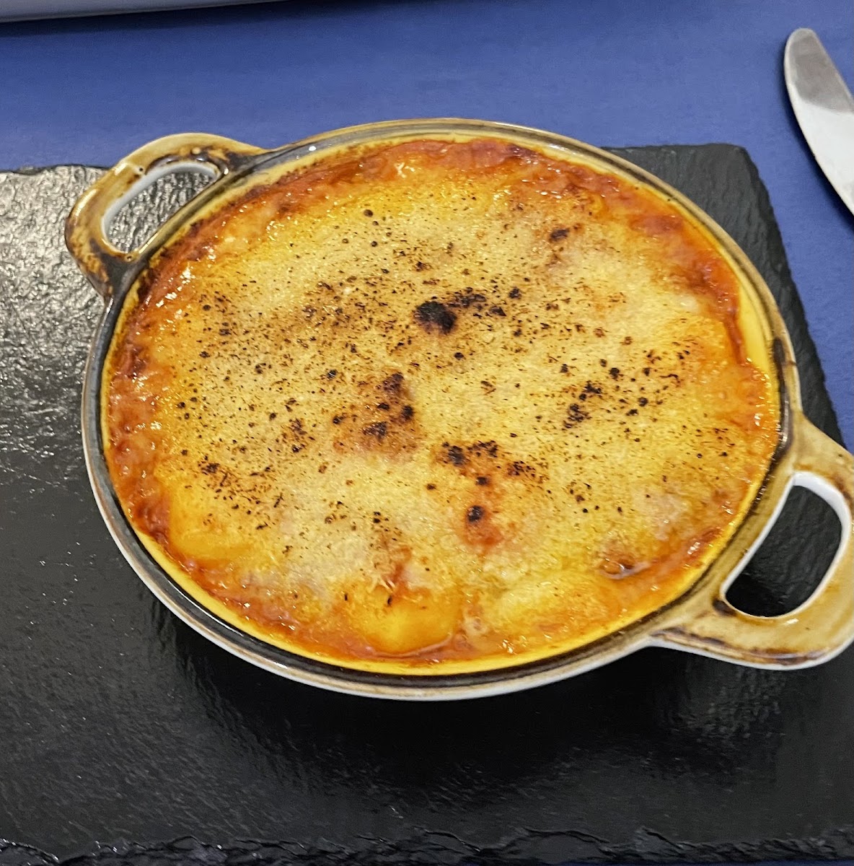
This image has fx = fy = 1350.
the depth at the dish handle @ x=130, y=186 in cm? Just the number.
33.2
the depth at the baked pasta dish @ x=438, y=406 in cm? Just the number.
30.4
how wide the baked pasta dish @ x=438, y=406 is in cm? Just the number.
15.1
What is the distance between the baked pasta dish @ x=438, y=406 and the dish handle @ x=130, y=186, measured point to point in cm? Just the number.
9.7
